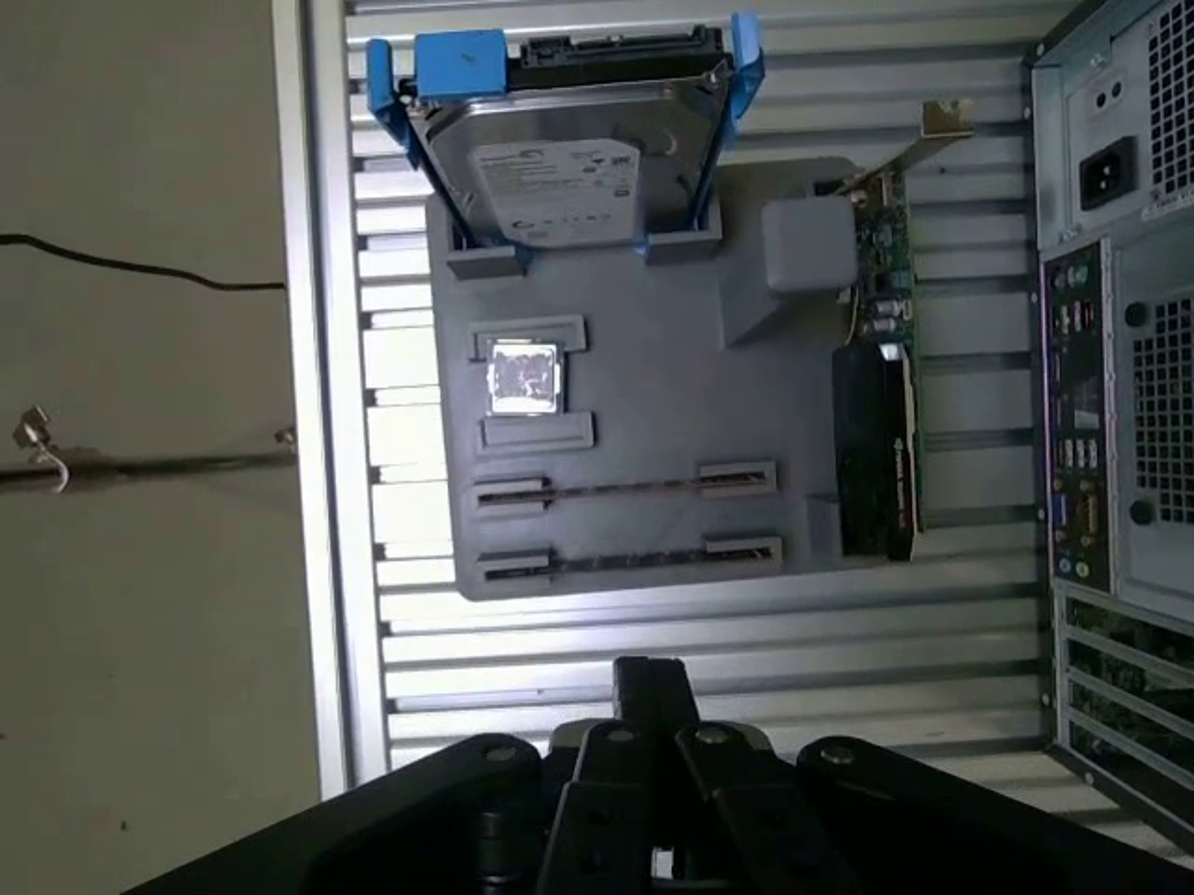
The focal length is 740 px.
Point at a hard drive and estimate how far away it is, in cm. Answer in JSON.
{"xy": [551, 148], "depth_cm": 25.0}
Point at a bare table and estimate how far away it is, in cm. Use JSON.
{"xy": [655, 616], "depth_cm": 37.5}
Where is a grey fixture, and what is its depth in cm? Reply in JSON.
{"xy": [635, 429], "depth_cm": 36.5}
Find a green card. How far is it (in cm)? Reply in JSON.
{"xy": [877, 371], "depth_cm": 29.7}
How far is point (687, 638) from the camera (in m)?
0.38
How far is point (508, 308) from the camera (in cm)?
36.4
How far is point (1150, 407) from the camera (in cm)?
29.5
